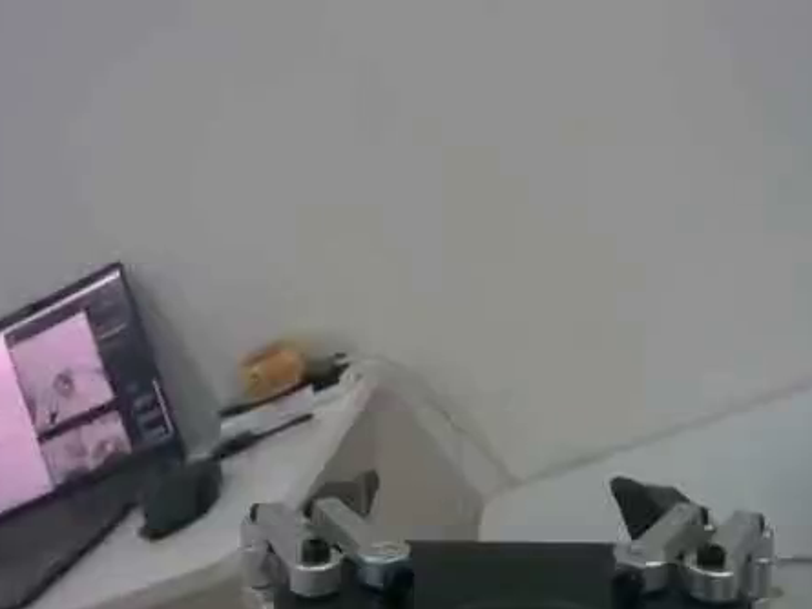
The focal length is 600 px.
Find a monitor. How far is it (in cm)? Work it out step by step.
Pixel: (42, 400)
Opposite edges: (10, 315), (74, 482)
Apparent span = √((74 - 10)² + (482 - 315)²) = 179 px
Real span ≈ 23.2 cm
Distance from the camera = focal length · real span / apparent span = 600 · 23.2 / 179 = 77.8 cm
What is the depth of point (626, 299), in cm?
66.0
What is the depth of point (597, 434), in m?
0.705
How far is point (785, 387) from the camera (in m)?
0.659
